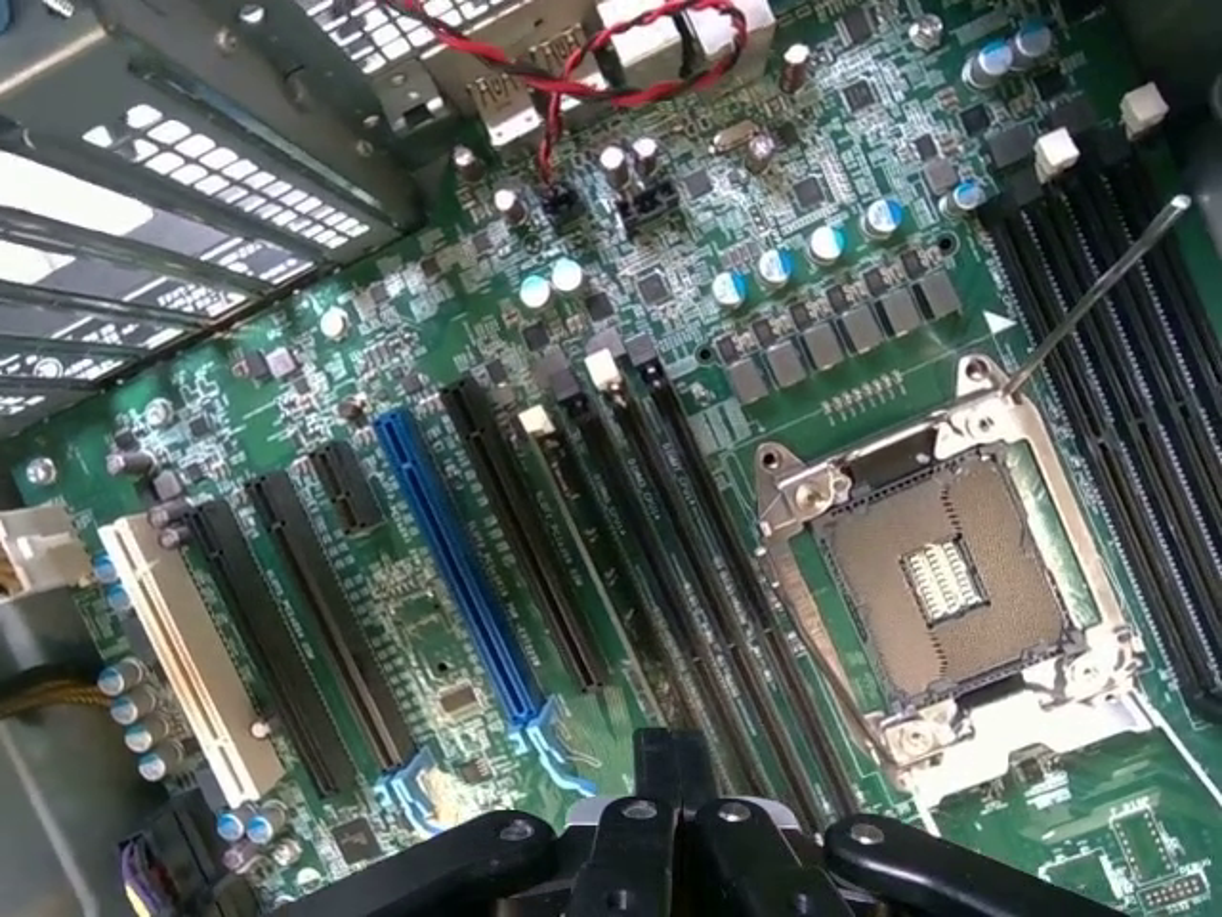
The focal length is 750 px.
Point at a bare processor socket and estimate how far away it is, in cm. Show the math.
Location: (944, 585)
Edges: (808, 649), (1089, 529)
Size in the image = √((1089 − 808)² + (649 − 529)²) = 306 px
Physical size ≈ 7.9 cm
Distance = focal length × physical size ÷ size in the image = 750 × 7.9 ÷ 306 = 19.4 cm
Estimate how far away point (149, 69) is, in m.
0.104
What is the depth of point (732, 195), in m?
0.195
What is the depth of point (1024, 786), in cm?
20.1
